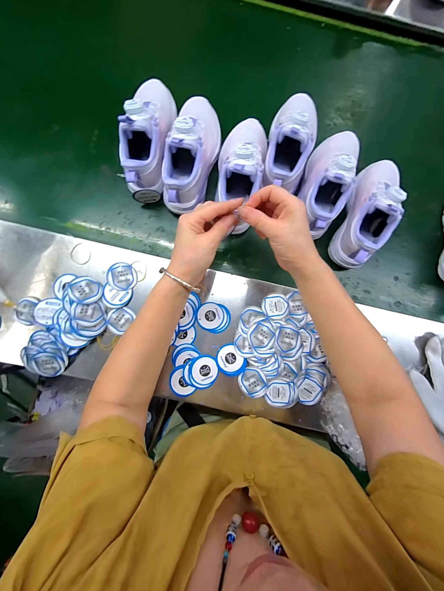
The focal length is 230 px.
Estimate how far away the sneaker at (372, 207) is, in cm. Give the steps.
Opposite edges: (391, 160), (347, 268)
True span across the line of sight ≈ 20.4 cm
Span in pixels = √((391 - 347)² + (268 - 160)²) = 117 px
Depth = focal length × true span / span in pixels = 230 × 20.4 / 117 = 40.1 cm
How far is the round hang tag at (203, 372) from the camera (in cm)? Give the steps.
Opposite edges: (203, 355), (203, 389)
True span across the line of sight ≈ 5.7 cm
Span in pixels = 389 - 355 = 34 px
Depth = focal length × true span / span in pixels = 230 × 5.7 / 34 = 38.6 cm
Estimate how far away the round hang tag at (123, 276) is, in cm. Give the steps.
Opposite edges: (106, 276), (137, 276)
True span across the line of sight ≈ 5.4 cm
Span in pixels = 137 - 106 = 31 px
Depth = focal length × true span / span in pixels = 230 × 5.4 / 31 = 40.1 cm
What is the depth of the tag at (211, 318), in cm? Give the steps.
Opposite edges: (210, 302), (210, 331)
True span across the line of sight ≈ 5.0 cm
Span in pixels = 331 - 302 = 29 px
Depth = focal length × true span / span in pixels = 230 × 5.0 / 29 = 39.7 cm
